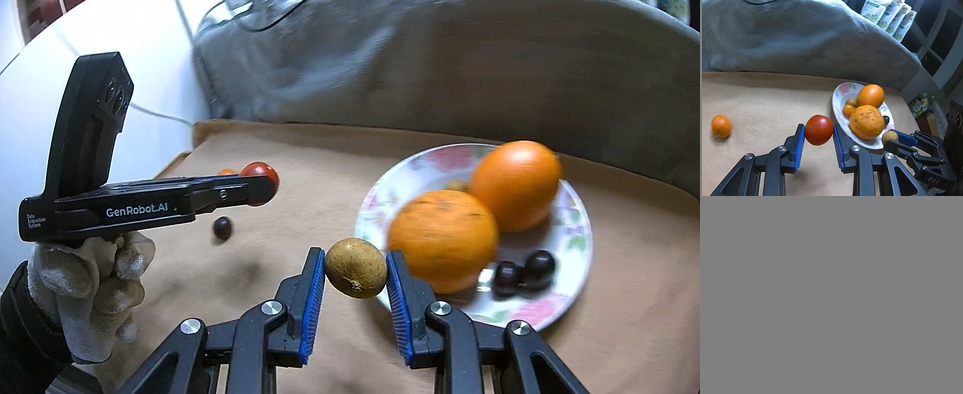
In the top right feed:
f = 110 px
1. Determine the physical width of the red tomato at (819, 129). Measure in inches.
1.2 inches
